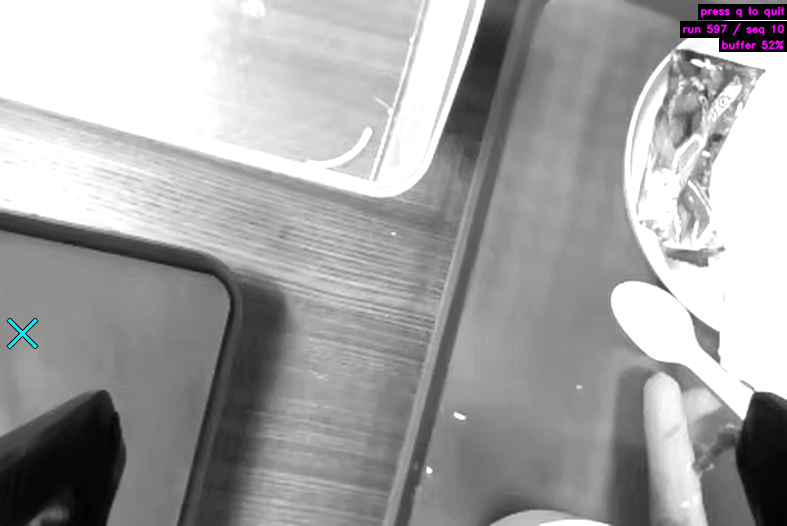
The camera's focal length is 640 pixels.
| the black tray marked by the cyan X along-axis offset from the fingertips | 16.4 centimeters. |
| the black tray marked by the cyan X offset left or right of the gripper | Left by 19.0 centimeters. |
